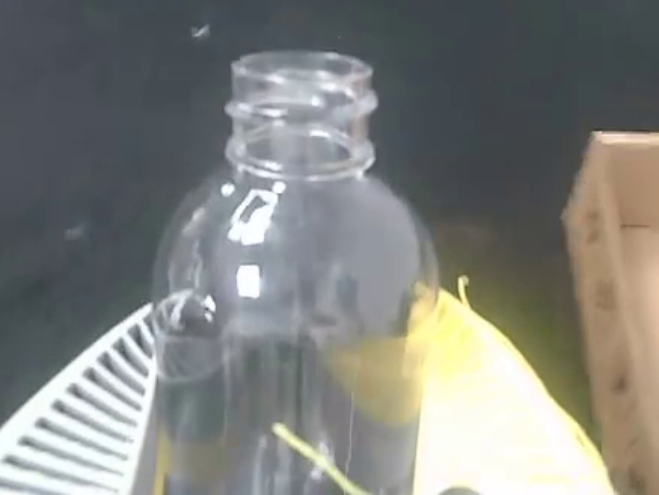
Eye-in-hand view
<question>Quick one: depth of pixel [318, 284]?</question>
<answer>9.0 centimeters</answer>
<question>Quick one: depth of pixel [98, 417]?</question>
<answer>9.2 centimeters</answer>
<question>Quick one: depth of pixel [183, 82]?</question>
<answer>39.2 centimeters</answer>
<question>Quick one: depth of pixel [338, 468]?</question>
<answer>9.6 centimeters</answer>
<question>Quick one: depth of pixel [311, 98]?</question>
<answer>8.7 centimeters</answer>
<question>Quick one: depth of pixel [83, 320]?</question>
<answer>29.4 centimeters</answer>
